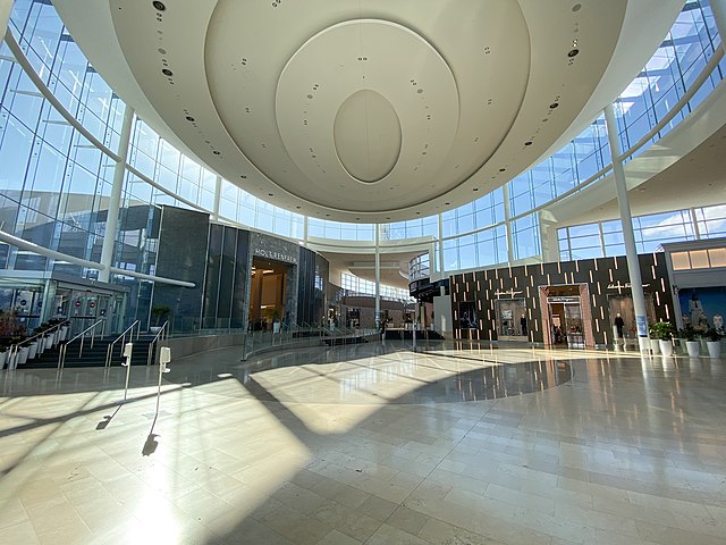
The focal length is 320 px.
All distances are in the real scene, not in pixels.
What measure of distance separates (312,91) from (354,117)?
7.08 ft

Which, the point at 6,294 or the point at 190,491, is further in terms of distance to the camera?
the point at 6,294

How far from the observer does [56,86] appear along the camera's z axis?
13.0 meters

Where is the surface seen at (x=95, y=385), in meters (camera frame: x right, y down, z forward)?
(-5.99, 2.53, 7.08)

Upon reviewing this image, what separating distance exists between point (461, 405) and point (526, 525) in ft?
10.9

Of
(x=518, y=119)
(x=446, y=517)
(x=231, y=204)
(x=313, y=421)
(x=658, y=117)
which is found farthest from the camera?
(x=231, y=204)

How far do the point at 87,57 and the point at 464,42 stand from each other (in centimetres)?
1392

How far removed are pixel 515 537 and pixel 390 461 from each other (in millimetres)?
1381

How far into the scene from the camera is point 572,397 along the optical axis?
5.94m

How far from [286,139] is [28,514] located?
11.6 metres

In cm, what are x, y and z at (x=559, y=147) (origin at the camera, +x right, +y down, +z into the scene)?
(1157, -737, 1858)

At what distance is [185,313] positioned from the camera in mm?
18312

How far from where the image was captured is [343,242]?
110 ft

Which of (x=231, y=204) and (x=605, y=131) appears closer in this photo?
(x=605, y=131)

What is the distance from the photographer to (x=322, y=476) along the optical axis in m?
2.92

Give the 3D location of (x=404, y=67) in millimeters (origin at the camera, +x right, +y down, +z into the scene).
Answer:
(1208, -5975, 9219)

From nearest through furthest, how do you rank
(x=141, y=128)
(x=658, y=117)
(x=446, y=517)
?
(x=446, y=517) → (x=658, y=117) → (x=141, y=128)

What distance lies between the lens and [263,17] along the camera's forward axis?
7.69 metres

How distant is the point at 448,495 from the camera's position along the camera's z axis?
2574mm

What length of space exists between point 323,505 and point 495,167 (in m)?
13.7

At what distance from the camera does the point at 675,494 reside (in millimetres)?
2604

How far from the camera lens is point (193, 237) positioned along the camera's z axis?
1892cm
